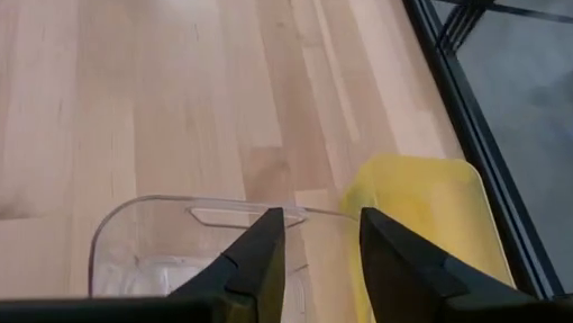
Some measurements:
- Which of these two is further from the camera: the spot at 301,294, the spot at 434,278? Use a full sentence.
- Of the spot at 301,294 and the spot at 434,278, the one farther from the camera is the spot at 301,294.
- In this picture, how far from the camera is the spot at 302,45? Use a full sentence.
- Looking through the camera, the spot at 302,45 is about 44.5 cm away.
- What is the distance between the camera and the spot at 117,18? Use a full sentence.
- From the lens, the spot at 117,18 is about 37.1 cm away.
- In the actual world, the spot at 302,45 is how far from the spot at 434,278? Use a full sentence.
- The direct distance between the spot at 302,45 and the spot at 434,278 works out to 41.3 cm.
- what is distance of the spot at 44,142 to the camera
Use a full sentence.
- From the lens, the spot at 44,142 is about 29.3 cm away.
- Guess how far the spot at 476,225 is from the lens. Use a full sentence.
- The distance between the lens and the spot at 476,225 is 35.3 cm.
